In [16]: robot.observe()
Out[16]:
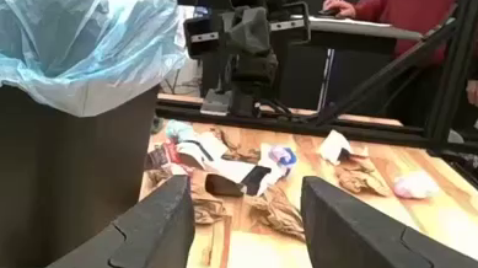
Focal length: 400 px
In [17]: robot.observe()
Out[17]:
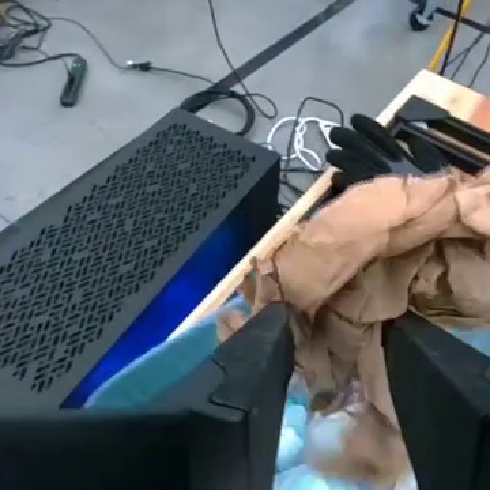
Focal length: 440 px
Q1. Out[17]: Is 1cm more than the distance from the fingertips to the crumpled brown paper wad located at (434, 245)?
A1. no

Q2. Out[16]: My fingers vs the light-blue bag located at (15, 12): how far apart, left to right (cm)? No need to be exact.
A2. Approximately 13cm left.

